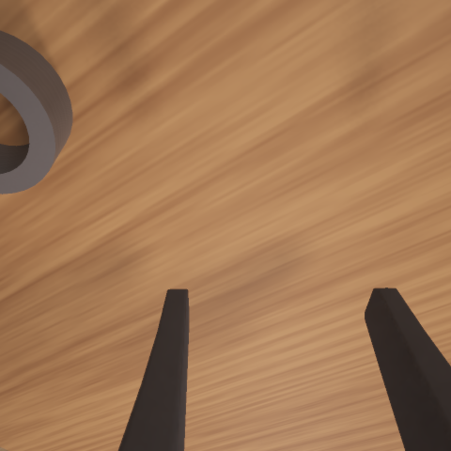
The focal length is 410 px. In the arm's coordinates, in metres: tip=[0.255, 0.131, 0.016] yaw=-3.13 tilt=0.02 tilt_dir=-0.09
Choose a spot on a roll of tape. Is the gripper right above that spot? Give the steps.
Roll of tape: at (8, 76)
Going straight down, the gripper lands at: (268, 230)
Offset right in the picture ≈ -0.078 m
Offset up in the picture ≈ 0.071 m
Picture right, in the arm's axes = (cos(yaw), sin(yaw)) = (cos(-3.13), sin(-3.13)) = (-1.000, -0.012)
Picture up, in the arm's axes = (-sin(yaw), cos(yaw)) = (0.012, -1.000)
Move = offset right × picture right + offset up × picture up = -0.078 × (-1.000, -0.012) + 0.071 × (0.012, -1.000) = (0.079, -0.070) m
Target = tip + move = (0.255, 0.131) + (0.079, -0.070) = (0.334, 0.061) m
Length of the move = √(0.079² + (-0.070)²) = 0.106 m
Lined up (within 0.02 m)? 0.106 ≥ 0.02, so no
